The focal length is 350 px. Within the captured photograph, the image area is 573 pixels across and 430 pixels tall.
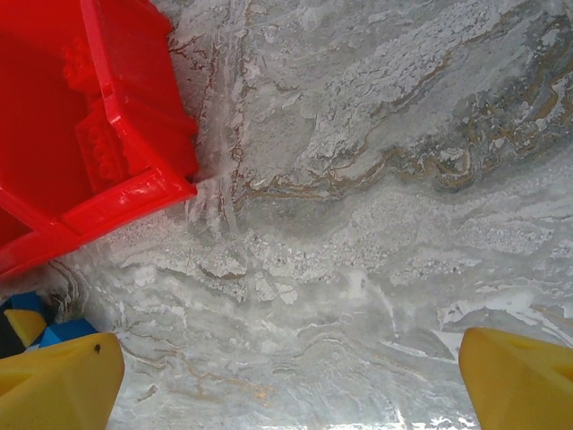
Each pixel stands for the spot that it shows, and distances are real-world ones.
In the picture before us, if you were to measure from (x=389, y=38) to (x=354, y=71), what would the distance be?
2.7 cm

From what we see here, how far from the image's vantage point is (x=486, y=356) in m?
0.08

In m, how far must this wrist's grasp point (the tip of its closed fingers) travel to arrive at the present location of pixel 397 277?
0.12

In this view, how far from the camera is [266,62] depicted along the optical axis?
24.2 cm

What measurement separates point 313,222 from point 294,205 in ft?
0.06

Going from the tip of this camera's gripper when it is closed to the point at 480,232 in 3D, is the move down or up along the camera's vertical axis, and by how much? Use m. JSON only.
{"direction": "up", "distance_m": 0.026}

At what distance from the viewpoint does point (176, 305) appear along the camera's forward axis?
0.27m

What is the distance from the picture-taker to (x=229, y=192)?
0.818 ft

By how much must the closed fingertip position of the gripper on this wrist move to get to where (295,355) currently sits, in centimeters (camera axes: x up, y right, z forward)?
(-5.4, 0.4, 13.0)

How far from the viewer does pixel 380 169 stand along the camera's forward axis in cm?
20.7

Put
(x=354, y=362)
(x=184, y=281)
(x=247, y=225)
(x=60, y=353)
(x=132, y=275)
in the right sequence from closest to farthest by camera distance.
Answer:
(x=60, y=353) < (x=354, y=362) < (x=247, y=225) < (x=184, y=281) < (x=132, y=275)

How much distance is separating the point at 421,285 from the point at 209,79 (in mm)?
205

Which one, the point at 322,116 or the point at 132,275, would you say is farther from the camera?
the point at 132,275

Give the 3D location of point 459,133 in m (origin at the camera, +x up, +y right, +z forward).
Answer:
(0.045, 0.094, 0.190)

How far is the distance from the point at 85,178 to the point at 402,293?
0.823 feet

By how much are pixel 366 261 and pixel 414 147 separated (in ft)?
0.23

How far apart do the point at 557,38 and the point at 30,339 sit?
403 mm

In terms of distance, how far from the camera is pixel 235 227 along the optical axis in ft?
0.81

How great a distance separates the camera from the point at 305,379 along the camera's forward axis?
22.0 centimetres

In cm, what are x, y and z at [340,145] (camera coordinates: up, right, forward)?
(4.3, 3.3, 21.7)

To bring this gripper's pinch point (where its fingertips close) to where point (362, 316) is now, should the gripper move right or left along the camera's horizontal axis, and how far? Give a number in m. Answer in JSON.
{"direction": "right", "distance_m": 0.043}

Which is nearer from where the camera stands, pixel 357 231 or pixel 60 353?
pixel 60 353

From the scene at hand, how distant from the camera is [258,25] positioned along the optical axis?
0.25 meters

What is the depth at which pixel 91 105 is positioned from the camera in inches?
10.77

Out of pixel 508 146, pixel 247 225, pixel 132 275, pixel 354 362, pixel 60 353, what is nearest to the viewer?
pixel 60 353

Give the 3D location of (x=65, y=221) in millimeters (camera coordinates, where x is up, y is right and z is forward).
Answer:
(-5, -161, 251)
